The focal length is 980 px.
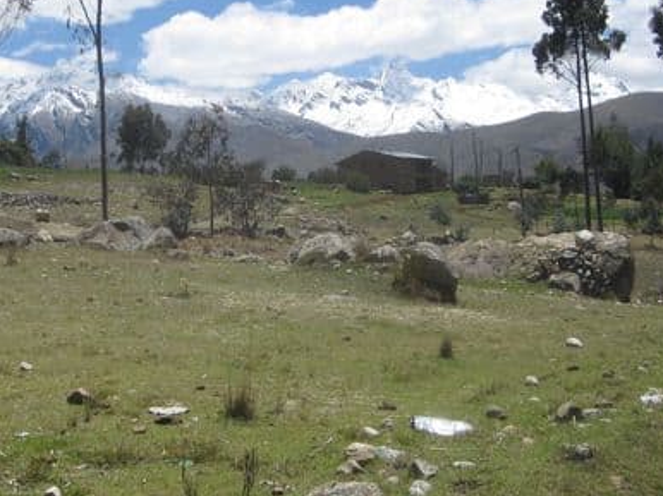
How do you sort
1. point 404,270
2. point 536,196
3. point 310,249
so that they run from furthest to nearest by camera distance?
point 536,196 > point 310,249 > point 404,270

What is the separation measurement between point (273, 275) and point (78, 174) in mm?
40175

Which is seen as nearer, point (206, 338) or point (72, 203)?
point (206, 338)

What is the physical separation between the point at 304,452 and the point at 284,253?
982 inches

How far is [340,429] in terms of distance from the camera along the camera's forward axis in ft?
33.8

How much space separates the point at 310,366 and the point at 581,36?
129 ft

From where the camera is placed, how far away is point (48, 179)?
58.3 m

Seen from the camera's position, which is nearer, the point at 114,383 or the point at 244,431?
the point at 244,431

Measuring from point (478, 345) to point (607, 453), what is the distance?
7273 mm

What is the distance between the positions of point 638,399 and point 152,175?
5352 centimetres

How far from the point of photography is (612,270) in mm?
28437

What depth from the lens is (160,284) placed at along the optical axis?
73.6 ft

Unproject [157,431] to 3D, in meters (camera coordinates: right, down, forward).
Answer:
(-1.78, 1.88, 9.87)

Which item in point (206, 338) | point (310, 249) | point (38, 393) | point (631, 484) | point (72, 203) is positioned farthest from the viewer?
point (72, 203)

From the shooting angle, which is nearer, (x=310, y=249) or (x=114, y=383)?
(x=114, y=383)

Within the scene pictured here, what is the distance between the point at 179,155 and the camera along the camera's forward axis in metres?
44.2

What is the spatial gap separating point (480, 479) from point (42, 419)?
455 cm

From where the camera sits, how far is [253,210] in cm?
4217

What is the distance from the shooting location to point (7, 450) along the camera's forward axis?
8.92 m

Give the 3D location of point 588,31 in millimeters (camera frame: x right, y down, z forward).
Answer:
(12457, -10575, 49032)

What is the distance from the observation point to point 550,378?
13940mm

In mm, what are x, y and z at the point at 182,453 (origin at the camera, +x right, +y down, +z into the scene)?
(-1416, 1960, 9208)

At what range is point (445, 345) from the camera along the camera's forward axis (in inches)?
604
